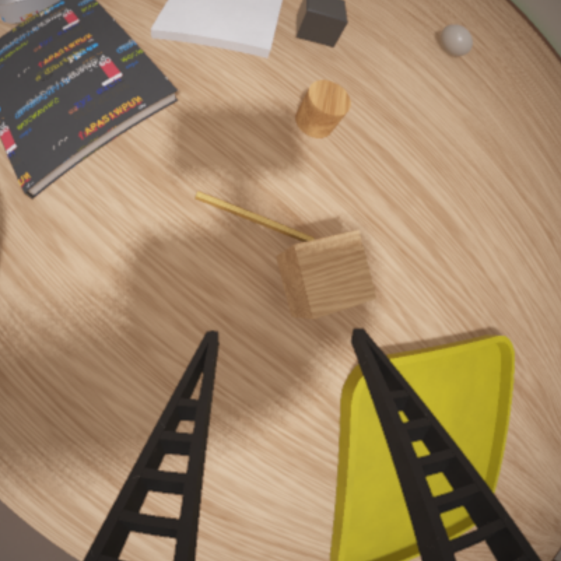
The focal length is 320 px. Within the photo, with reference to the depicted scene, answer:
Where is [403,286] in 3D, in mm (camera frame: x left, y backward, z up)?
(-88, -216, -5)

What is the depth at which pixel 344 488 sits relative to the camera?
0.587 feet

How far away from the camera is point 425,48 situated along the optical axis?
257 millimetres

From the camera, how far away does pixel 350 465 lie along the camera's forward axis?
0.586ft

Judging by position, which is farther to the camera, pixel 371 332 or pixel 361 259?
pixel 371 332

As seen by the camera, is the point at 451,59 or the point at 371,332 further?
the point at 451,59

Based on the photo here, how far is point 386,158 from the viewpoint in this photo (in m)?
0.222

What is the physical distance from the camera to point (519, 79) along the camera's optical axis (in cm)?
31.3

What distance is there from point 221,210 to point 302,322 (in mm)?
85

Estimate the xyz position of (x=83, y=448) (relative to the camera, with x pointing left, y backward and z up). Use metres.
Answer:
(0.121, -0.153, -0.109)

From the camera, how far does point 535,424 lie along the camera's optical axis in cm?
25.5

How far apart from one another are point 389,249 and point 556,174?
340 mm

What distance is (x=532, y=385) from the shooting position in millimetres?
254

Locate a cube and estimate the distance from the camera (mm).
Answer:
(326, 276), 160 mm

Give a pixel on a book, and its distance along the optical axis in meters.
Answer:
[67, 88], 0.153 meters

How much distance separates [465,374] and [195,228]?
23.4 cm

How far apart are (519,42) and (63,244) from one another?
2.415 ft

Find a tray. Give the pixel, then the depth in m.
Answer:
[462,409], 0.221 m

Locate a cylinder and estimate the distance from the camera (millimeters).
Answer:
(322, 108), 177 millimeters

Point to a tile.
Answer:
(221, 14)

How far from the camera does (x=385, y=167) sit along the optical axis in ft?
0.725

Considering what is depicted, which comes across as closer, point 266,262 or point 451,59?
point 266,262
